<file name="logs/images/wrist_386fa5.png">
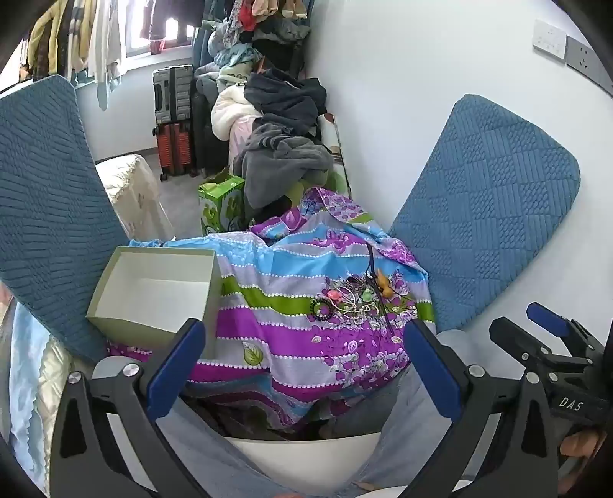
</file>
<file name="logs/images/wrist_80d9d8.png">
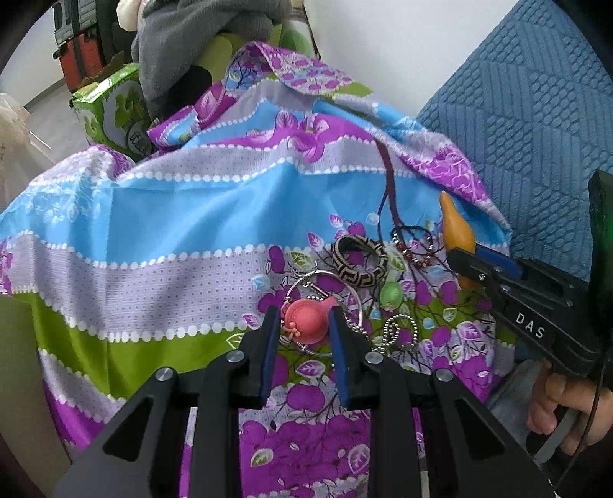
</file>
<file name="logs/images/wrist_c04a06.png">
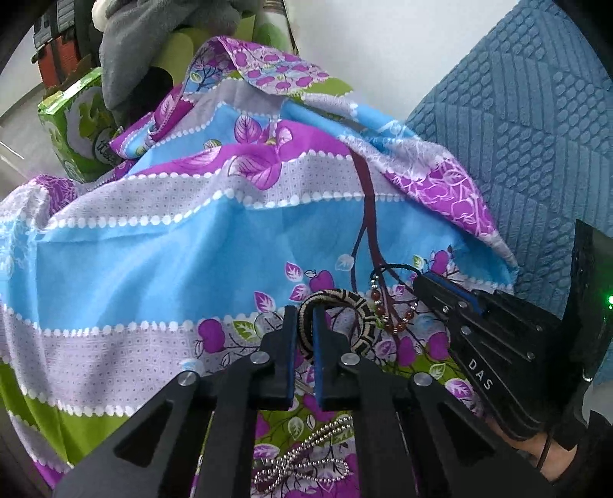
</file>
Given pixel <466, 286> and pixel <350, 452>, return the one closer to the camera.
pixel <350, 452>
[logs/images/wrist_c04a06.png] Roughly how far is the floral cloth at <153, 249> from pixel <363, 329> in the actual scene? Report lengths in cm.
13.4
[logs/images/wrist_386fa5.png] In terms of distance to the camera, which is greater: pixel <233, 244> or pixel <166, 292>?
pixel <233, 244>
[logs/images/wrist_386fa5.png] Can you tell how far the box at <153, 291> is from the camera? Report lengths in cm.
45.3
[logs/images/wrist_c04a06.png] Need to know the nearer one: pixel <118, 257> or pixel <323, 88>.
pixel <118, 257>
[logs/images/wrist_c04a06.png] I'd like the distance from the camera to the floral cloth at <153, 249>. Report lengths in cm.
12.5
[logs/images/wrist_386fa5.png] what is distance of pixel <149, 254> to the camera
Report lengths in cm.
41.6
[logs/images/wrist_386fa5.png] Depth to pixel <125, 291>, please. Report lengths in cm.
41.6
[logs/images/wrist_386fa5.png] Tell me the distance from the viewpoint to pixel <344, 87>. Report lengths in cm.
88.6
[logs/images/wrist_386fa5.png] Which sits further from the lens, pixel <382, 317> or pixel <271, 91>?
pixel <271, 91>
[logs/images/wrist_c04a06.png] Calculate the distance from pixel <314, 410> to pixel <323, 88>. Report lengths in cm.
32.7
